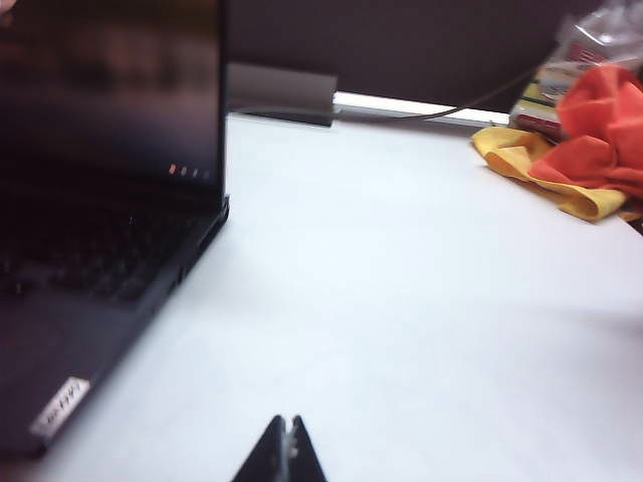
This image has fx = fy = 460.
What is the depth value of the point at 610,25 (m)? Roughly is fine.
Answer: I'd say 0.63 meters.
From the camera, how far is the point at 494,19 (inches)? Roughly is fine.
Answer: Estimated at 27 inches.
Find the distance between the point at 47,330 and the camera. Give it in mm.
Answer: It's about 260 millimeters away.
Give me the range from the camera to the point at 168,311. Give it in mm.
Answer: 314 millimeters or so.
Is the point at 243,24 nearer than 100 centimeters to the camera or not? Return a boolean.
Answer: true
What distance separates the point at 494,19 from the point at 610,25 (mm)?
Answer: Estimated: 155 millimeters.
